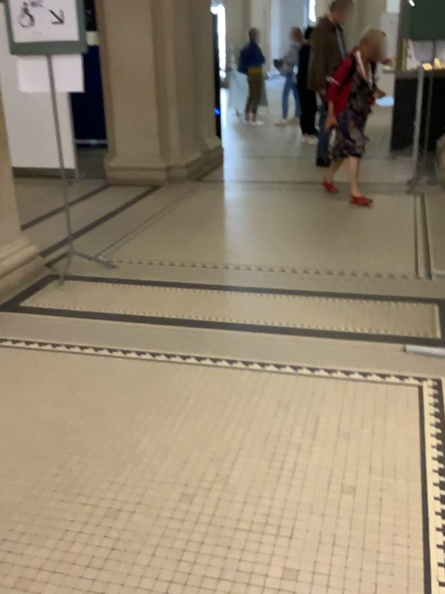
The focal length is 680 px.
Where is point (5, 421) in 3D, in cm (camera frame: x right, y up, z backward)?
(-91, -52, -281)

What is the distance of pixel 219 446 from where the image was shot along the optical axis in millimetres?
2604

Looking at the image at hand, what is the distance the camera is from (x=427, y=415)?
9.14 ft

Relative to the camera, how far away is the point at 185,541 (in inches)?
83.1

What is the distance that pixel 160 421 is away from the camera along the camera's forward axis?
279cm

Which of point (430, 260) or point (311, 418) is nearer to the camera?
point (311, 418)

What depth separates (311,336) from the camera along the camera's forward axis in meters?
3.59

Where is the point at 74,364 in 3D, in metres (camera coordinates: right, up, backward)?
(-0.73, -0.33, -3.32)

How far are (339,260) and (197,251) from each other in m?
1.03

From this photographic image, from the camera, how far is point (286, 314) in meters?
3.90

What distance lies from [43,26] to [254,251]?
202 centimetres

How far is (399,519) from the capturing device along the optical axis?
2.19 meters

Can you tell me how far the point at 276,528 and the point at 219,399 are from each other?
877 millimetres

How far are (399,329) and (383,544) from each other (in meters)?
1.72

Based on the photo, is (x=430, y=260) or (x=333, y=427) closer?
(x=333, y=427)

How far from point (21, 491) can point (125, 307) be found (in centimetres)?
179

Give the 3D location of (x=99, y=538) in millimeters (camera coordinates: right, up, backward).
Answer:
(-388, -763, -2128)

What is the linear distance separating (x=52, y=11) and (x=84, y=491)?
3.03 m

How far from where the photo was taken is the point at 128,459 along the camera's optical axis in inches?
99.6

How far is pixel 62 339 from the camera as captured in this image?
361cm
